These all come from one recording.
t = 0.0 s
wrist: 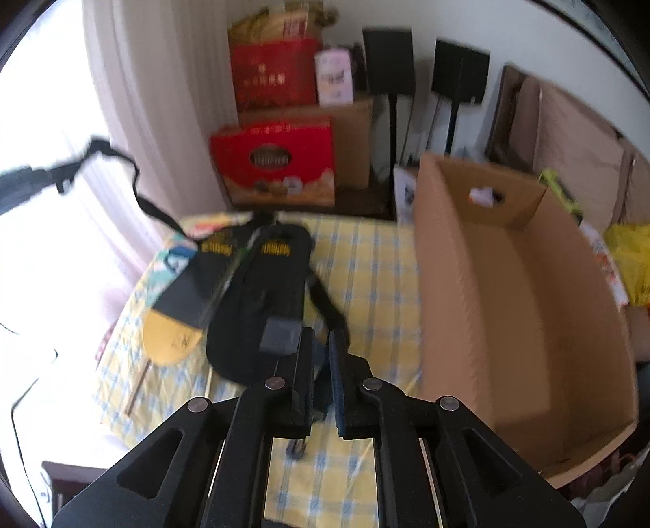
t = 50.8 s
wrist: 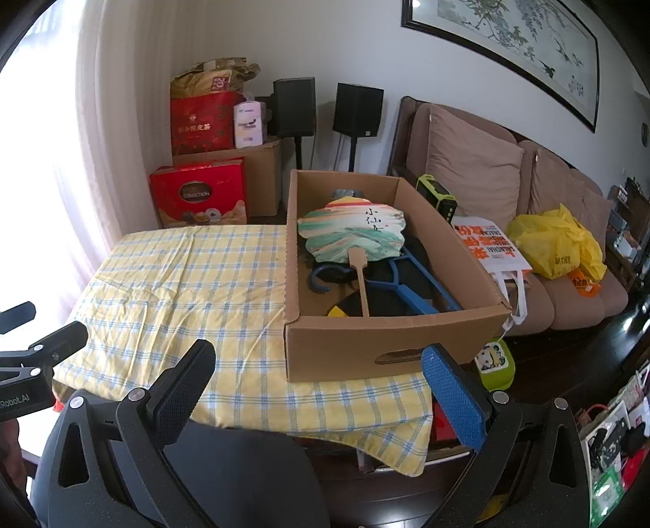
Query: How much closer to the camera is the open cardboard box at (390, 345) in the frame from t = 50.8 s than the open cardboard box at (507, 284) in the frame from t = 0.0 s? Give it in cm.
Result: 6.3 cm
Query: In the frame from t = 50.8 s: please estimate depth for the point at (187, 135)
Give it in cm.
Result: 66.3 cm
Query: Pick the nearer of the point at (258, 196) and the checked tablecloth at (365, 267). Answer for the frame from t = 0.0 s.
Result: the checked tablecloth at (365, 267)
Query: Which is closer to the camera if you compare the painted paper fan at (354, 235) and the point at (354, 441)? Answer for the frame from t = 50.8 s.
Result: the point at (354, 441)
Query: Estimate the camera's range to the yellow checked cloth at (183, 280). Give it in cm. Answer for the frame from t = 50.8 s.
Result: 37.5 cm
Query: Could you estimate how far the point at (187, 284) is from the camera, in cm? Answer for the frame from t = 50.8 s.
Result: 37.0 cm
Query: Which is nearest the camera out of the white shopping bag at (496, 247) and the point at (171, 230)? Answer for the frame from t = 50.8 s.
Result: the point at (171, 230)
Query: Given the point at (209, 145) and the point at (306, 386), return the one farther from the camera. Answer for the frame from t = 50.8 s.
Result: the point at (209, 145)
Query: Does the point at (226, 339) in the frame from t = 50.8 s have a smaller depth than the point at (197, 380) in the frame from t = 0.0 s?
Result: nope
